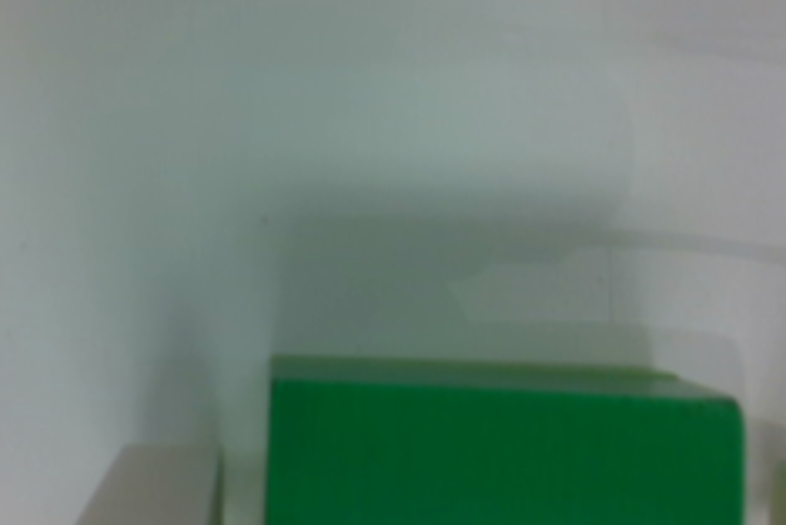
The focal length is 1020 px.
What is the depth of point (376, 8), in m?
0.15
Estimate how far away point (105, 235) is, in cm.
14.9
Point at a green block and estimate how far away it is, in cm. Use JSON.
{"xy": [433, 483], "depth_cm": 11.8}
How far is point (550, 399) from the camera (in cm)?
11.8
